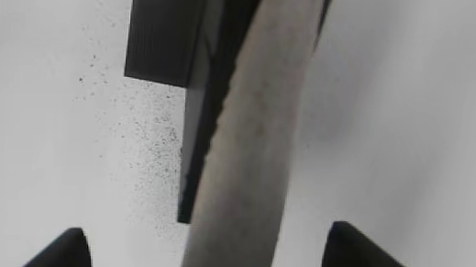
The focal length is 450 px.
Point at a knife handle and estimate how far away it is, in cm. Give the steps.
Pixel: (249, 185)
Edges: (199, 181), (285, 200)
Size in pixels = sqrt((285 - 199)**2 + (200 - 181)**2) = 88 px
Physical size ~ 1.7 cm
Depth = focal length * physical size / size in pixels = 450 * 1.7 / 88 = 8.7 cm
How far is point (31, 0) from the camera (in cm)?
19.5
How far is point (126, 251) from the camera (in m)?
0.261
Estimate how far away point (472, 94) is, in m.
0.221
